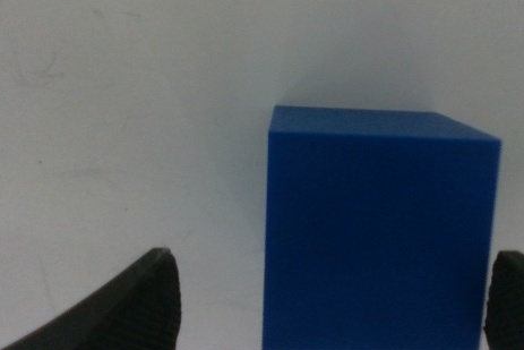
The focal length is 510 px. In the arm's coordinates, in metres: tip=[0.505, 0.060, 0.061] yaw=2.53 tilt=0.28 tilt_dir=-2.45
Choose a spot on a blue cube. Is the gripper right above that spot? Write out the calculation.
Blue cube: pixel (381, 228)
Spot straight below the gripper: (331, 290)
Gap right in the image ≈ 0.010 m
Gap up in the image ≈ 0.015 m
Image right, in the arm's axes = (cos(yaw), sin(yaw)) = (cos(2.53), sin(2.53)) = (-0.819, 0.574)
Image up, in the arm's axes = (-sin(yaw), cos(yaw)) = (-0.574, -0.819)
Move = gap right × image right + gap up × image up = 0.010 × (-0.819, 0.574) + 0.015 × (-0.574, -0.819) = (-0.017, -0.007) m
Target = tip + move = (0.505, 0.060) + (-0.017, -0.007) = (0.488, 0.053) m
Distance to move = √((-0.017)² + (-0.007)²) = 0.018 m
Lined up (within 0.02 m)? 0.018 < 0.02, so yes
